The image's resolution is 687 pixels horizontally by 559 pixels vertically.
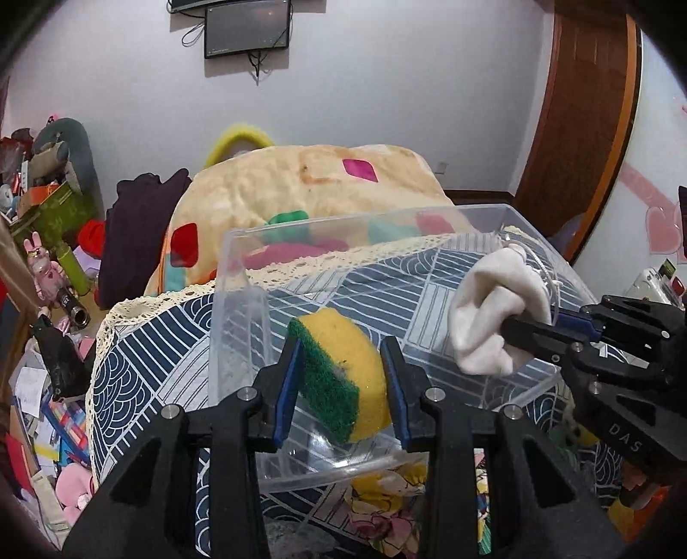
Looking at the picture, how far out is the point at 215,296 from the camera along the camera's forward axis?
0.432ft

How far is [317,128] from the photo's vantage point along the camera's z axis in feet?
4.154

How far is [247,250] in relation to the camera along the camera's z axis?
18.5cm

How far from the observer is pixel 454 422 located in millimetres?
63

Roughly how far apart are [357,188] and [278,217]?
190 mm

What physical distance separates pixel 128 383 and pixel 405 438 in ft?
0.749

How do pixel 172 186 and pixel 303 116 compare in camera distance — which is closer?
pixel 172 186

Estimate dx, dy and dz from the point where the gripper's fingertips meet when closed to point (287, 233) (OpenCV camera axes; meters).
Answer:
(-0.041, -0.067, 0.056)

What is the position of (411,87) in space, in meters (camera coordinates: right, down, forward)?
(0.390, -1.100, 1.194)

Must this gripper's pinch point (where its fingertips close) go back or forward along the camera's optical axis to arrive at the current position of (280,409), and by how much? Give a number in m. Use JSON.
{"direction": "back", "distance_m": 0.058}

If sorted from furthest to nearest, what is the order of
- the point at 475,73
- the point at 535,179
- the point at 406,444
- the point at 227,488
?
the point at 535,179 → the point at 475,73 → the point at 406,444 → the point at 227,488

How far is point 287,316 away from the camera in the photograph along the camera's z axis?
0.704ft

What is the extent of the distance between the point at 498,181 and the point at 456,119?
0.795 meters

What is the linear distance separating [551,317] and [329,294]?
177mm

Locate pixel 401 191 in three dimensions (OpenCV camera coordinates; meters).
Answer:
(0.143, -0.215, 0.624)

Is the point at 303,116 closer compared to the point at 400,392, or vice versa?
the point at 400,392

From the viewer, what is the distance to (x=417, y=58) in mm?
1064

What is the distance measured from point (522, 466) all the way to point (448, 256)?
243 mm

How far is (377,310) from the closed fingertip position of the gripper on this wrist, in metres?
0.096

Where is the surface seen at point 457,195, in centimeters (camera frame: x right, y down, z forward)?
(88.9, -64.8, 186.2)

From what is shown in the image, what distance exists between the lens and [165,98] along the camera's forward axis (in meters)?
0.853

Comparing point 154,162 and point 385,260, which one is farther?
point 154,162

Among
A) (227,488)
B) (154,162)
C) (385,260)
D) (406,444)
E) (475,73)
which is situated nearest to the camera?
(227,488)

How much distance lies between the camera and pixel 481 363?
0.130 metres

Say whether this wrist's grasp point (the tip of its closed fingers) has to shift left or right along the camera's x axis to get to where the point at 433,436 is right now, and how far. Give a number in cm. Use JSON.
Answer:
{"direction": "right", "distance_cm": 2.6}

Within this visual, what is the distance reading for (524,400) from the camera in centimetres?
9.2

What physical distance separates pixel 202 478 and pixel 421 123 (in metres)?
1.761
